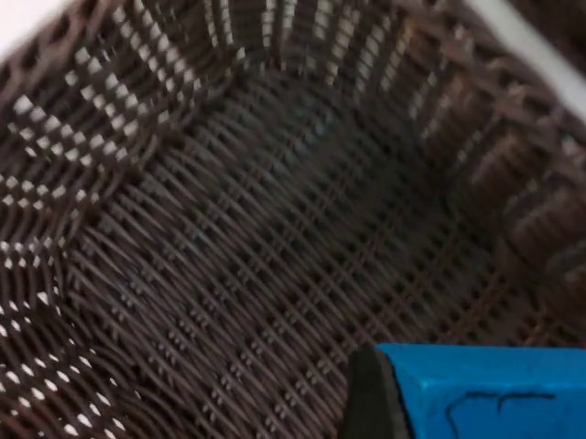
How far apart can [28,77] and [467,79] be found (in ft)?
0.420

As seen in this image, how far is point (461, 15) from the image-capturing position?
0.165 m

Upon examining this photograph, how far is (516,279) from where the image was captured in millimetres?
201

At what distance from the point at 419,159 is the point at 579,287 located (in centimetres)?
6.8

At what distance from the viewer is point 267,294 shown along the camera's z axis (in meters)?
0.203

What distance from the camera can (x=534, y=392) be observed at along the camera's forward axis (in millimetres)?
83

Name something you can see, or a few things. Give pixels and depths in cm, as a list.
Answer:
- blue cube (484, 394): 8.3 cm

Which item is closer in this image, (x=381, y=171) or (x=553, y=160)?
(x=553, y=160)

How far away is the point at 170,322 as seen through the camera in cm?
20.2

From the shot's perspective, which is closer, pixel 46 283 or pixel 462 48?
pixel 462 48

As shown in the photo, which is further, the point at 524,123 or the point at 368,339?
the point at 368,339

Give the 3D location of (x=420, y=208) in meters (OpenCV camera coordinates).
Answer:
(0.048, -0.010, 0.206)

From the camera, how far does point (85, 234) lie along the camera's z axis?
0.205 metres

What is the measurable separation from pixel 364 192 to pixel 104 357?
111mm

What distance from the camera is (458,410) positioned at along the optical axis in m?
0.082

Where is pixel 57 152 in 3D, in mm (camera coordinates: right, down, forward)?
(-76, -27, 183)

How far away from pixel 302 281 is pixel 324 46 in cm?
8.6

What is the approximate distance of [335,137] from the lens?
0.688 feet
